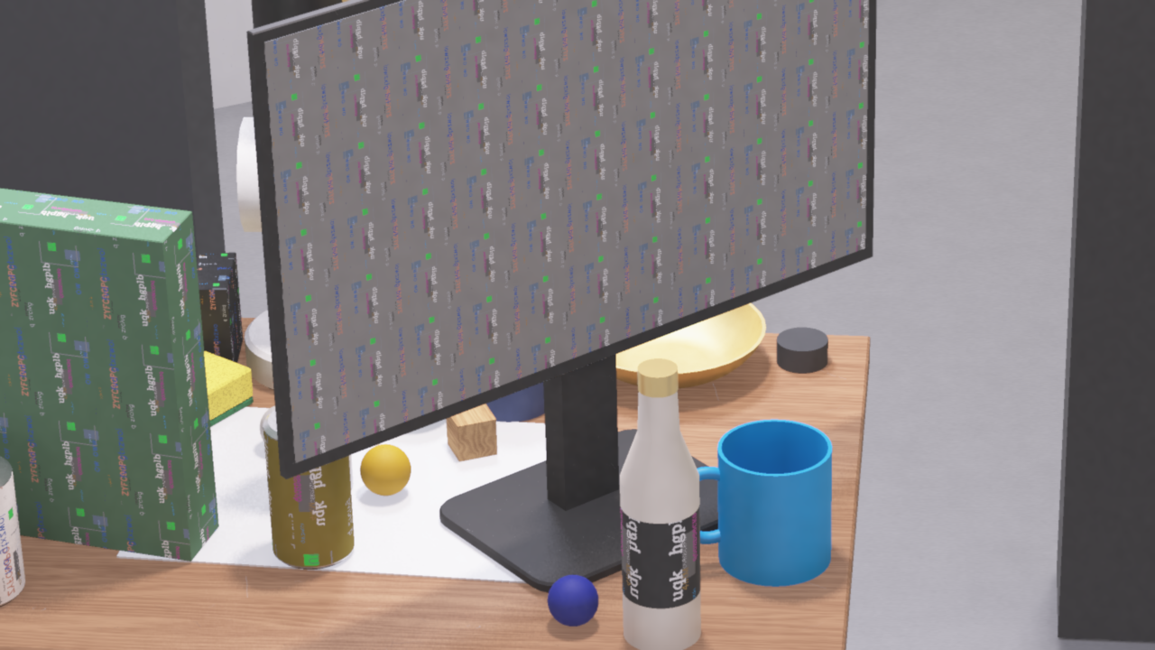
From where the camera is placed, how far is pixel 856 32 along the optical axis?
2790 millimetres

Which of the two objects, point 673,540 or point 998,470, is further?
point 998,470

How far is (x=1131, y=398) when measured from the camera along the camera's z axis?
3.947 metres

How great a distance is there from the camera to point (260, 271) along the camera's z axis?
16.526ft

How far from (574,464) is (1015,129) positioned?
9.008 ft

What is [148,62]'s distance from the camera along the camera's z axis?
4.538m

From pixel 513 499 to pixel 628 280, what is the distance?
21.7 centimetres

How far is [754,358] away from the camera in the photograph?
3.047 metres

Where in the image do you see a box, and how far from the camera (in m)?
(220, 304), 3.006 m

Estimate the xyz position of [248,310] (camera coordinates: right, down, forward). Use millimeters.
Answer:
(-470, -21, 4928)

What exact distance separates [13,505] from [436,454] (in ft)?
1.274

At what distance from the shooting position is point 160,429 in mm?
2712

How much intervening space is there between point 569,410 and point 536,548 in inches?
4.47

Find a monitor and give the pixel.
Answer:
(540, 220)

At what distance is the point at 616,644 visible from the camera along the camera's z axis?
8.669ft

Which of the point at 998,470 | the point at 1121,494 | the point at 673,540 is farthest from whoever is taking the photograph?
the point at 998,470

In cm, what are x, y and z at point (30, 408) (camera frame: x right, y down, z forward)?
(-43.6, 6.6, 274.3)

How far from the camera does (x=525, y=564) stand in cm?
272.7

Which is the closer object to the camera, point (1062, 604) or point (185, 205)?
point (1062, 604)
